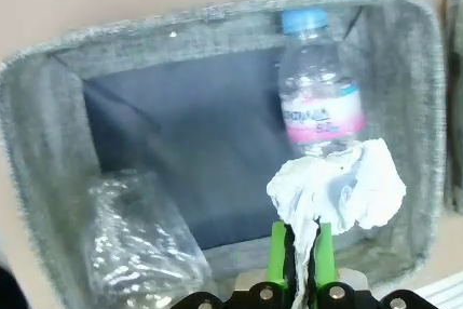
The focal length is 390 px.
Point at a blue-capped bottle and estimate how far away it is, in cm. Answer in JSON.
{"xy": [319, 94], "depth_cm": 26.7}
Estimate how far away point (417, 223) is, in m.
0.30
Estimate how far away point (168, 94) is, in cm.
28.3
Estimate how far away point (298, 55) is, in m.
0.29
